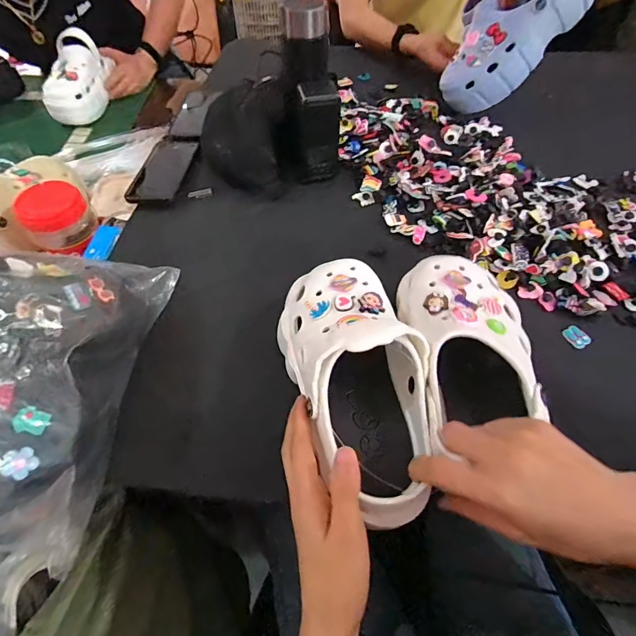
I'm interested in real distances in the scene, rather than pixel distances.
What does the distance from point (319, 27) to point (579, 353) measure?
1.691ft

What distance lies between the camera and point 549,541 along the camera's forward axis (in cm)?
24.1

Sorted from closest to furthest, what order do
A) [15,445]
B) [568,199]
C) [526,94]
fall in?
[15,445], [568,199], [526,94]

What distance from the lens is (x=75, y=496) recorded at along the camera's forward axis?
32.3 cm

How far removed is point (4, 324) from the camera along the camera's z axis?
304 millimetres

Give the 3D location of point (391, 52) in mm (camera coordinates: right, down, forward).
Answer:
(148, -534, 782)

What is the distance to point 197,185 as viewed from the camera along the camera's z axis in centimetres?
59.2

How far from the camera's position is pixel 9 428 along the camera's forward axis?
29.5cm

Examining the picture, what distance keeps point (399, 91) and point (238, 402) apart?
0.706 meters

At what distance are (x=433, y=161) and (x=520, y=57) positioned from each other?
0.704 feet

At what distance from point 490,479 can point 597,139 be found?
967 mm

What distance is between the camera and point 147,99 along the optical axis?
95.9cm

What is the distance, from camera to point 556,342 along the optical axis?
0.461 metres

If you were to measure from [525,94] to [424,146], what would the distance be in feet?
2.218

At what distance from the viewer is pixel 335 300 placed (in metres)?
0.379

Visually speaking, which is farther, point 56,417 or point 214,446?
point 214,446

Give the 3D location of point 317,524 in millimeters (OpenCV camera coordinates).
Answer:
(-1, 139, 262)

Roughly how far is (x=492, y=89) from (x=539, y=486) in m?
0.661

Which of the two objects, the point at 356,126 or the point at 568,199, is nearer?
the point at 568,199

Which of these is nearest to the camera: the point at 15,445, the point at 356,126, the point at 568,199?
the point at 15,445

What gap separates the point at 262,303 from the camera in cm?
54.8

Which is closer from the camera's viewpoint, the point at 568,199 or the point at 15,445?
the point at 15,445

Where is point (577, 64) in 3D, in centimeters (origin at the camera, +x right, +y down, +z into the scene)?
(59.2, -57.9, 88.7)
